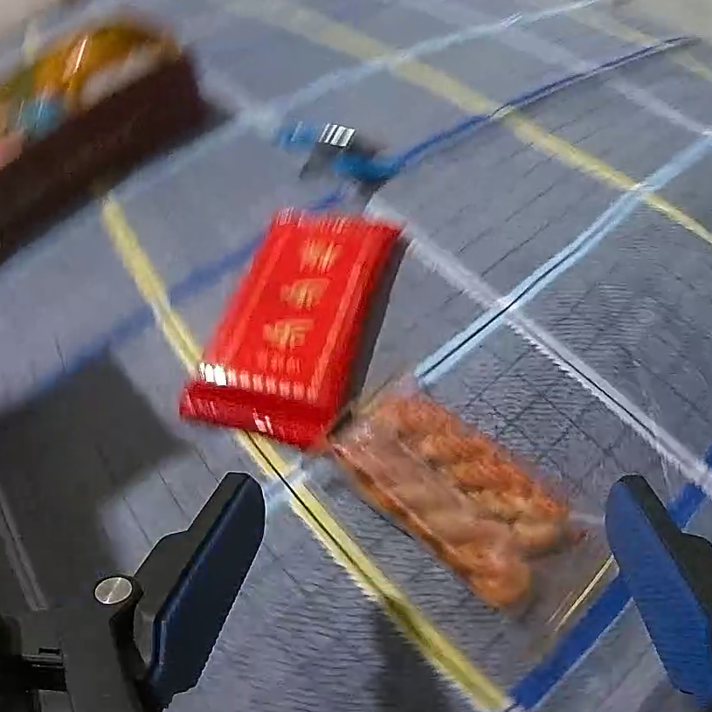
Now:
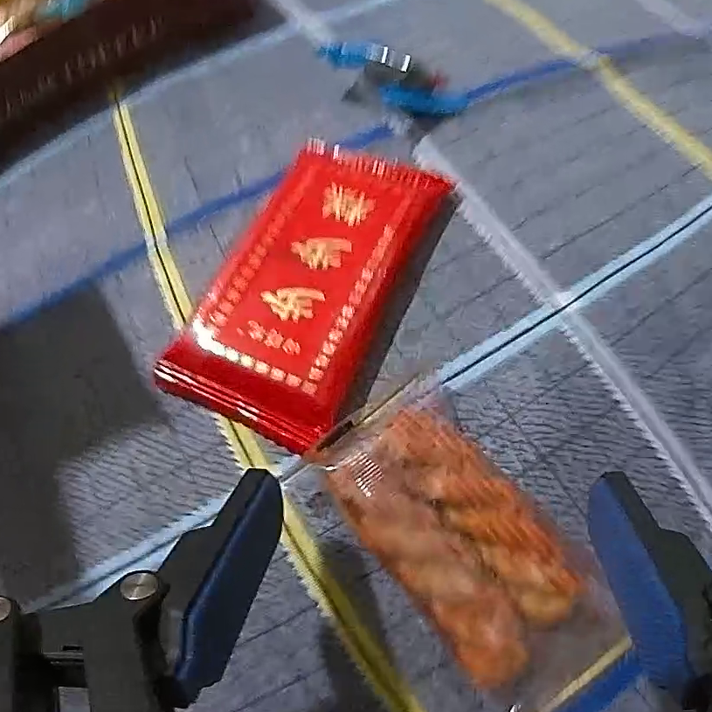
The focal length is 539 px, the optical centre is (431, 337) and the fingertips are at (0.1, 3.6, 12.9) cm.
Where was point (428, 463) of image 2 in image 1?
[418, 431]
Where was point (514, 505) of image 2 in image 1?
[492, 452]
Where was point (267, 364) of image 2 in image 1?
[275, 382]
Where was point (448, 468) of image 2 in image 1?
[435, 433]
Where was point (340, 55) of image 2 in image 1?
[292, 140]
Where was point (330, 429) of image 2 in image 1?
[334, 420]
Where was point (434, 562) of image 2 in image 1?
[437, 507]
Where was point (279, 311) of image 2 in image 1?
[277, 342]
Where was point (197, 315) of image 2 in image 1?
[207, 357]
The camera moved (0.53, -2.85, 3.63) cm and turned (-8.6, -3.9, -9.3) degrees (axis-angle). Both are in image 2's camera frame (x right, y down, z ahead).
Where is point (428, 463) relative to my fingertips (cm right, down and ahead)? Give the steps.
Match in image 1: (418, 431)
Lens distortion: small
Without the rotation = (418, 431) rotated by (8.6, 3.9, 9.3) degrees = (446, 349)
Shift in y = 349 − 463 = -114 px
Pixels from centre = 349 − 337 = 12 px
Depth = (focal length × move down − pixels from centre × move ahead) / shift = (539 × (-2.85) − 12 × 3.63) / (-114) = (-1536.15 − 43.56) / (-114) = -1579.71 / (-114) = 13.9 cm
Right of the camera = (x − centre x) × depth / focal length = (428 − 431) × 13.9 / 539 = -0.1 cm
Down from the camera = (y − centre y) × depth / focal length = (463 − 337) × 13.9 / 539 = 3.2 cm
From the fingertips = (right, down, depth) − fingertips = (-0.1, 3.2, 13.9) − (0.1, 3.6, 12.9) = (-0.2, -0.4, 1.0) cm
Would the fingertips close on that exact spot? maybe
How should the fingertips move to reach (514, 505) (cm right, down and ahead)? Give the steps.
Match in image 1: (492, 452)
Lens distortion: small
Without the rotation = (492, 452) rotated by (8.6, 3.9, 9.3) degrees = (515, 382)
Shift in y = 382 − 505 = -123 px
Pixels from centre = 382 − 337 = 45 px
Depth = (focal length × move down − pixels from centre × move ahead) / shift = (539 × (-2.85) − 45 × 3.63) / (-123) = (-1536.15 − 163.35) / (-123) = -1699.5 / (-123) = 13.8 cm
Right of the camera ≈ 2.2 cm
Down from the camera ≈ 4.5 cm
From the fingertips = (right, down, depth) − fingertips = (2.2, 4.5, 13.8) − (0.1, 3.6, 12.9) = (2.1, 0.9, 0.9) cm
Would the fingertips close on that exact spot? maybe
